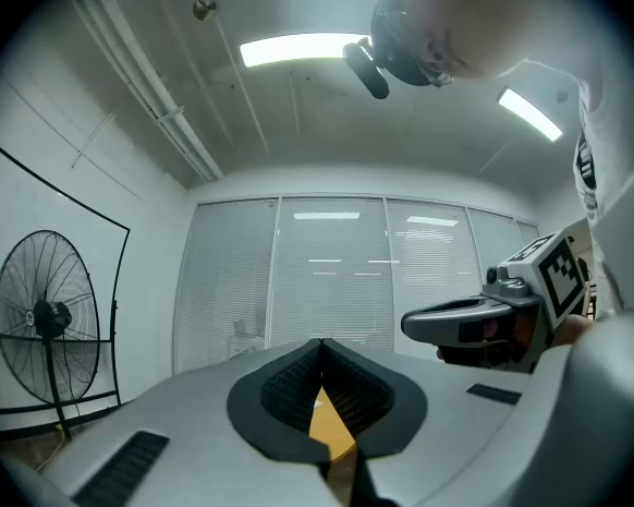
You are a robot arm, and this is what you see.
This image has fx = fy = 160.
How far does the point at 277,149 lie from the point of view of this shot? Report lengths in feet. Answer in a sentence. The camera is 7.3 feet from the point at 277,149.
Does the point at 190,363 or the point at 290,113 sit farther from the camera? Answer in a sentence. That's the point at 290,113.
Between the point at 443,127 and the point at 443,294, which is further from where the shot was taken? Tell me briefly. Probably the point at 443,127.
How far is the point at 423,144 from me, looking through this camera? Report lengths in feet. Tell me briefly. Maybe 7.2 feet.
